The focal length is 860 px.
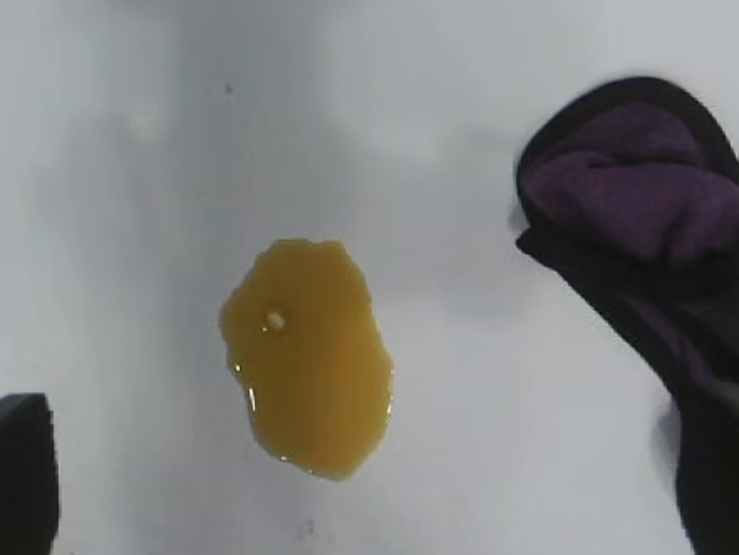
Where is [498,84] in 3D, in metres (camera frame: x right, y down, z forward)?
(0.041, -0.061, 0.270)

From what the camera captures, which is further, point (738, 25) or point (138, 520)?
point (138, 520)

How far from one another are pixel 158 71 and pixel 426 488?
6.87 inches

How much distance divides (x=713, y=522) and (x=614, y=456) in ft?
0.535

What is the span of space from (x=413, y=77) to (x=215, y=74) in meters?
0.073

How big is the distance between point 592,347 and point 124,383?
0.550ft

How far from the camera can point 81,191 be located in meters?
0.322

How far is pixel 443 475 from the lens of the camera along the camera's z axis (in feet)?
0.920

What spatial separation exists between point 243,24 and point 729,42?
0.158 metres

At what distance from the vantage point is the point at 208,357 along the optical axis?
30.7 centimetres

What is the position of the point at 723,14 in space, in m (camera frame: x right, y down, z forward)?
(0.102, -0.076, 0.249)

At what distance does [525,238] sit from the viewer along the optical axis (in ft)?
0.859

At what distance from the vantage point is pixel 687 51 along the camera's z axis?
0.252m

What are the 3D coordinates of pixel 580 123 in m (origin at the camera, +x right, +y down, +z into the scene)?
(0.064, -0.047, 0.259)

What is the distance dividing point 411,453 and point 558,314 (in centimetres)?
6.6

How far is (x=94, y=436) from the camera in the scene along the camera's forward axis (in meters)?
0.323

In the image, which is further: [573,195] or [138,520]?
[138,520]

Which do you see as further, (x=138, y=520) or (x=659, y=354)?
(x=138, y=520)

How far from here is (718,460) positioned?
0.103 meters

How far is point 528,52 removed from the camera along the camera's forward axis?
10.51 inches

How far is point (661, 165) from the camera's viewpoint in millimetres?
242
